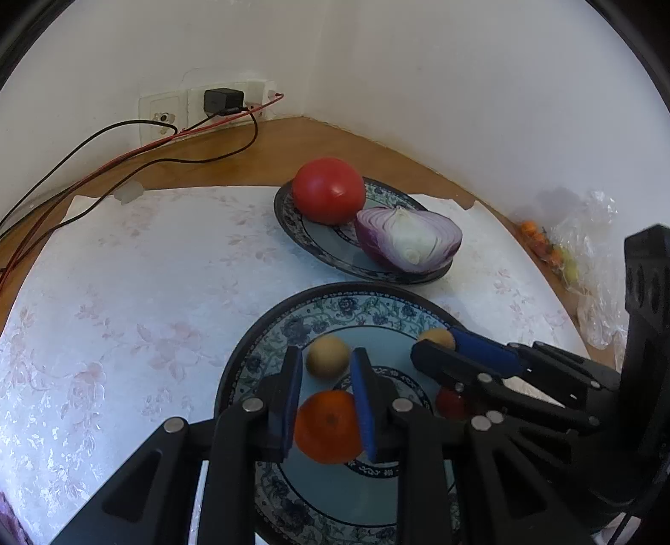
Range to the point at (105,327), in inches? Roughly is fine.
Depth: 5 inches.
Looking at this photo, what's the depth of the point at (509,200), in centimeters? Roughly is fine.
I'd say 44 centimeters.
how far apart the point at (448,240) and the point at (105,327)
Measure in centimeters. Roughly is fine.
My estimate is 24 centimeters.
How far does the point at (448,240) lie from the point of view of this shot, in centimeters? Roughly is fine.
Its depth is about 17 centimeters.
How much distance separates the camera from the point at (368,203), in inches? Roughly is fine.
About 11 inches.
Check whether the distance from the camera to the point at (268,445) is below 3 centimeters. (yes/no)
no
